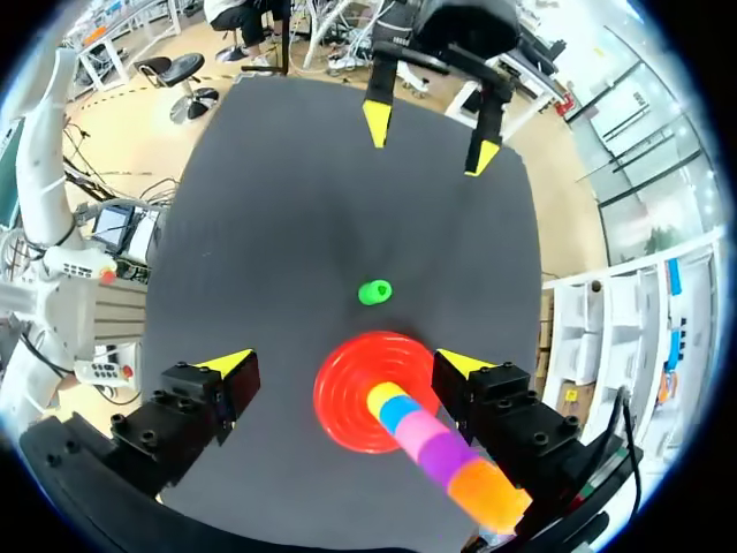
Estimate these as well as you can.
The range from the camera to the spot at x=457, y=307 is 33.1 cm.
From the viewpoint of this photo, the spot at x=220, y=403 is 6.5 cm away.
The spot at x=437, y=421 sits 16.7 cm from the camera.
